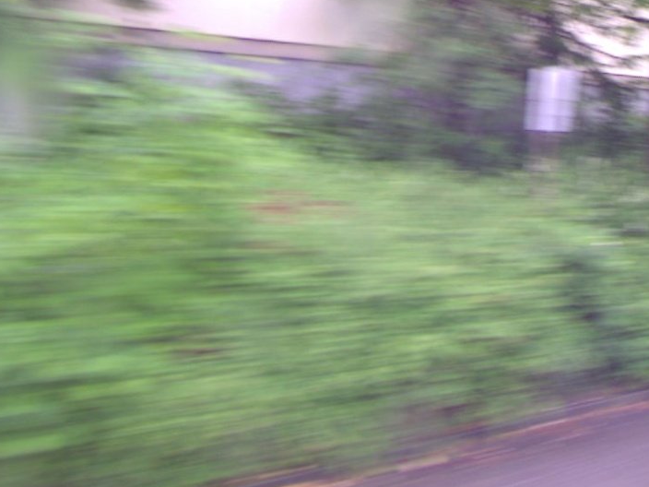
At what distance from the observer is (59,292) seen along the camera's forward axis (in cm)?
378

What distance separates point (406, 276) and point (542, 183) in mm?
2537

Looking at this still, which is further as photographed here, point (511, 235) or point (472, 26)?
point (472, 26)

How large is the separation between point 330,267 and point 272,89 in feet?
18.3

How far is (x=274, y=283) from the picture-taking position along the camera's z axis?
14.0 ft

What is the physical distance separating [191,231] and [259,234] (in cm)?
37

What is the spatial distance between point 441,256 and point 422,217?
0.44m

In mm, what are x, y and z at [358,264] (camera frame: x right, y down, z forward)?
(176, 98, 4531)

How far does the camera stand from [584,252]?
200 inches

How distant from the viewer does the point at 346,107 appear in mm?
9564

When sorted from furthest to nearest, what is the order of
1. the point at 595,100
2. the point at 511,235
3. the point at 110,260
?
the point at 595,100
the point at 511,235
the point at 110,260

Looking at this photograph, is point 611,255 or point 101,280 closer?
point 101,280

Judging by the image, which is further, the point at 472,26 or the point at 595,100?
the point at 595,100

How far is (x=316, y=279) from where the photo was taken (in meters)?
4.36

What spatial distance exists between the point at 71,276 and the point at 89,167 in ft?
1.60

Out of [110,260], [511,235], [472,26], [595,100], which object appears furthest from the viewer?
[595,100]

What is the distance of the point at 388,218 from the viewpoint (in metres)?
5.42

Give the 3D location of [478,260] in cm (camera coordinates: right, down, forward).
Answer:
(85, 9, 495)

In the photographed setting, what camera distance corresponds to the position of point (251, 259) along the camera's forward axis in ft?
15.2

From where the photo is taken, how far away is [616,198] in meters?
6.59

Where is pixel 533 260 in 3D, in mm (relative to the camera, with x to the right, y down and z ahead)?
(1083, 91, 4652)

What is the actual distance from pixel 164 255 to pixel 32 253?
590 millimetres

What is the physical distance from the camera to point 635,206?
638 centimetres
